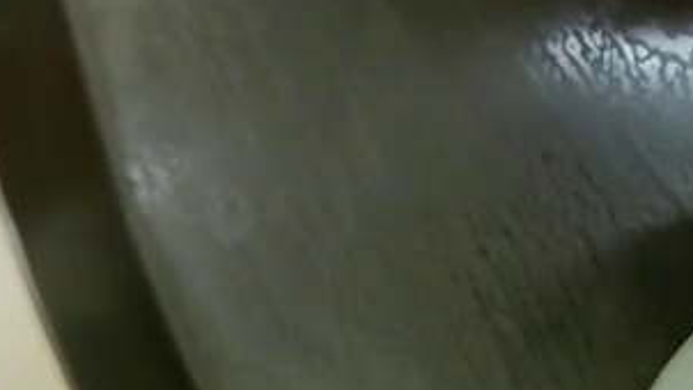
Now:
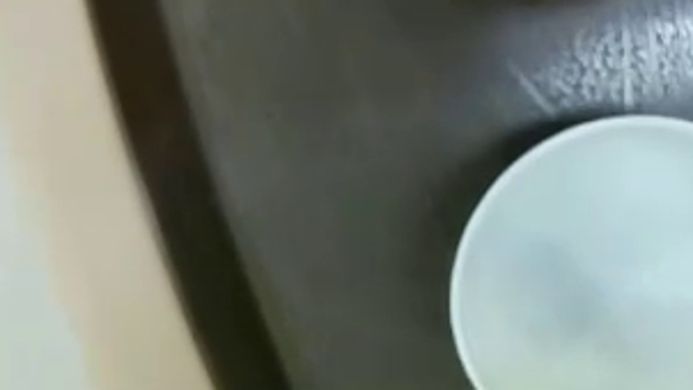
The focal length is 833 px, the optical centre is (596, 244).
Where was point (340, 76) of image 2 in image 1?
[347, 142]
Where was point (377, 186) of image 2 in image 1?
[407, 310]
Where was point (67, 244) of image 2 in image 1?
out of view
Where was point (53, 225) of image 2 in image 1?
out of view
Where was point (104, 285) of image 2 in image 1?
out of view
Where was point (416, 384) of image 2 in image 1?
out of view
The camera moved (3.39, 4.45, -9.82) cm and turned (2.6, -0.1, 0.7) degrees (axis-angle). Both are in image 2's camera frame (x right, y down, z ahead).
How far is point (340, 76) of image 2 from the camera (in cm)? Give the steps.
In image 1: (347, 142)
Lens distortion: too large to triangulate
Depth: about 27.5 cm
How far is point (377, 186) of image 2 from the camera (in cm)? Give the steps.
In image 1: (407, 310)
Lens distortion: small
Without the rotation = (407, 310) rotated by (-2.6, 0.1, -0.7) degrees = (409, 350)
Disparity in y = 350 - 186 = 164 px
Pixels from centre = 350 - 244 = 106 px
Depth = (focal length * move down - pixels from centre * move ahead) / disparity = (833 * 4.45 - 106 * (-9.82)) / 164 = (3706.85 - (-1040.92)) / 164 = 4747.77 / 164 = 28.9 cm
